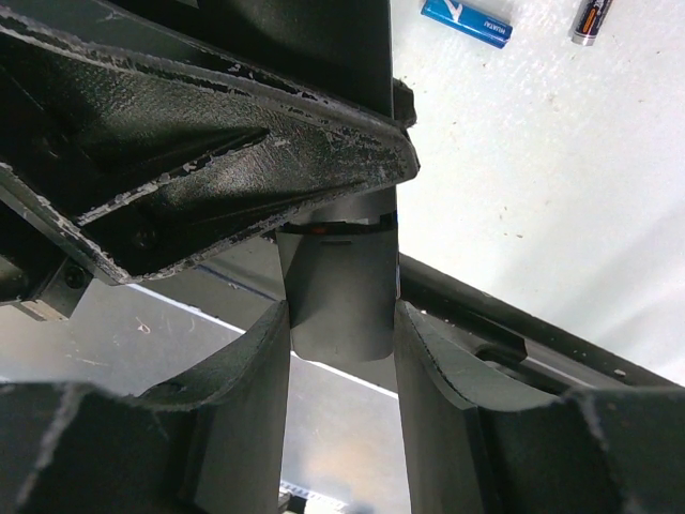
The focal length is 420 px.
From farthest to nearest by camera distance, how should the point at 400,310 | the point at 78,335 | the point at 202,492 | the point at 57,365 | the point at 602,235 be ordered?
the point at 57,365, the point at 78,335, the point at 602,235, the point at 400,310, the point at 202,492

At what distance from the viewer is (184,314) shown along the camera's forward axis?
0.40 meters

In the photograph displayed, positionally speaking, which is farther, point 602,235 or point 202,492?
point 602,235

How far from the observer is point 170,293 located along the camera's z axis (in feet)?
1.25

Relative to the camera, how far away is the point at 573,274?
289 millimetres

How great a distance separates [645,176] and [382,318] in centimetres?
19.3

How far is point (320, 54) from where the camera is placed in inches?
3.12

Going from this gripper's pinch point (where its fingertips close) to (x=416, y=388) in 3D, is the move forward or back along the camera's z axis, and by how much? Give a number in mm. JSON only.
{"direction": "back", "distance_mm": 56}

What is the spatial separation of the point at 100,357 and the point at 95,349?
15 millimetres

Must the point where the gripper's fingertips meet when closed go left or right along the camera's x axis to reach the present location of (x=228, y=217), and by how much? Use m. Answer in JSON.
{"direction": "left", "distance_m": 0.026}

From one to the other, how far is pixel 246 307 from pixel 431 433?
0.32m

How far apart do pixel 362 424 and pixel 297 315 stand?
1.252 feet

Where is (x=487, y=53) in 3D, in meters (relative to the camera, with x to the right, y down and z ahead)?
(0.071, -0.104, 0.209)

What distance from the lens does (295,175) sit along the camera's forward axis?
87mm

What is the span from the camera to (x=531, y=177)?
24.8cm

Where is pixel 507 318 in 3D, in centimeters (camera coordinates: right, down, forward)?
(13.1, 4.8, 34.1)

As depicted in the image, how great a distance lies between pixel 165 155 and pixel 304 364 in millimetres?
362

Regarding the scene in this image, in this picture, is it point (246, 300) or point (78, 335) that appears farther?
point (78, 335)

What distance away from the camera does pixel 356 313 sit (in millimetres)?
142

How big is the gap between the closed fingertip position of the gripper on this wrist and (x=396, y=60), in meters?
0.14

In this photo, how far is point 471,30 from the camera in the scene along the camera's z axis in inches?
7.69

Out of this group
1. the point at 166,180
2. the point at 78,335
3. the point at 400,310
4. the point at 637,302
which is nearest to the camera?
the point at 166,180

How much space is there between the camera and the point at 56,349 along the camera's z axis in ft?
1.65

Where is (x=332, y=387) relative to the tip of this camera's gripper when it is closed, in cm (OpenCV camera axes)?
(-1.5, 11.7, 29.1)

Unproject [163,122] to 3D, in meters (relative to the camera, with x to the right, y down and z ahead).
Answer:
(-0.034, -0.025, 0.077)

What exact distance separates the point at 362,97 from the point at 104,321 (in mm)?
451

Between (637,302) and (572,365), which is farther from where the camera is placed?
(572,365)
